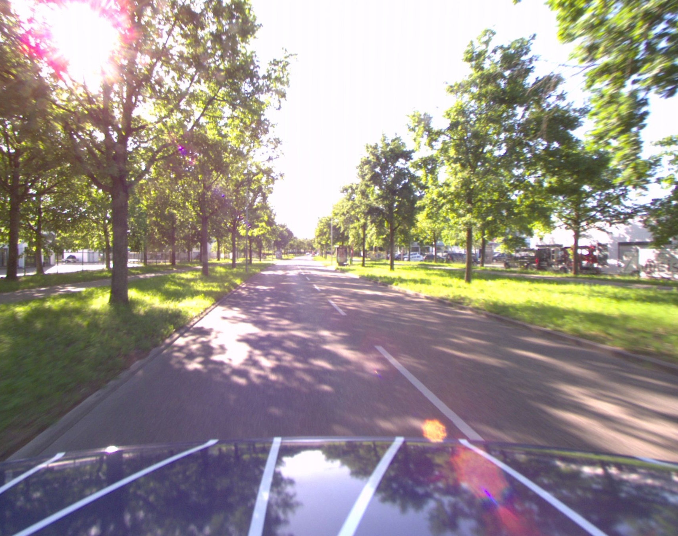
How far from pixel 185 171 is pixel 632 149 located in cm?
1029

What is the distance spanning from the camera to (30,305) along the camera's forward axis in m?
9.00

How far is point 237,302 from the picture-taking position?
477 inches

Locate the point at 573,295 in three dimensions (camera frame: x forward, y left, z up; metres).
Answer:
(14.28, -7.90, -0.92)

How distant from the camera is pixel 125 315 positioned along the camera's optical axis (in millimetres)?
8554

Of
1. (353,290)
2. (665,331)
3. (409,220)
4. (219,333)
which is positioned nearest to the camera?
(219,333)

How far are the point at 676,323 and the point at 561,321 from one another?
2500 mm

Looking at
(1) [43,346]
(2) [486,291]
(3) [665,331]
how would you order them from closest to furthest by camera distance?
(1) [43,346], (3) [665,331], (2) [486,291]

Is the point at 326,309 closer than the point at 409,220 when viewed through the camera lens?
Yes

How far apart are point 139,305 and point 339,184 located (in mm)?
29829

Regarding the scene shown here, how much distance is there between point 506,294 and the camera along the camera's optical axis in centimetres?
1403

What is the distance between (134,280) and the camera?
18209 millimetres

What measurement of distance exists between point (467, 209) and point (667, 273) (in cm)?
1528

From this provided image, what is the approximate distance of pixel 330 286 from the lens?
17781mm

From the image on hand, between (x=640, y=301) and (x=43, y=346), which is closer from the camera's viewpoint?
(x=43, y=346)

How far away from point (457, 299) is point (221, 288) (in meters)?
9.12

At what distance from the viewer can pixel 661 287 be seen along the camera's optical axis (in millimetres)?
16955

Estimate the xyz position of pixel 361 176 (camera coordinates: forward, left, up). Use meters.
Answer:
(27.86, -1.39, 6.93)

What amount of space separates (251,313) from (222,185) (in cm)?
1446

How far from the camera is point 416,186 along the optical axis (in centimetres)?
2700

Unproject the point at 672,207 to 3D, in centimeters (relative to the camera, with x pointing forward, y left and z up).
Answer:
(2187, -1675, 316)

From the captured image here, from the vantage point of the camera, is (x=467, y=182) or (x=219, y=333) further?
(x=467, y=182)

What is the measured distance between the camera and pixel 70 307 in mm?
9032
